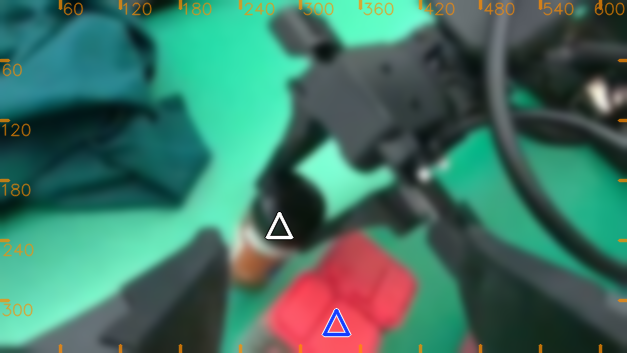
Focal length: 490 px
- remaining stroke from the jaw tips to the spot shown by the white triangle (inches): 6.5
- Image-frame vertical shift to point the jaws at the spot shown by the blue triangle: down
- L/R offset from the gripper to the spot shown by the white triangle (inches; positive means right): -0.8
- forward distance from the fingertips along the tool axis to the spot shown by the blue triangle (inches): 5.9
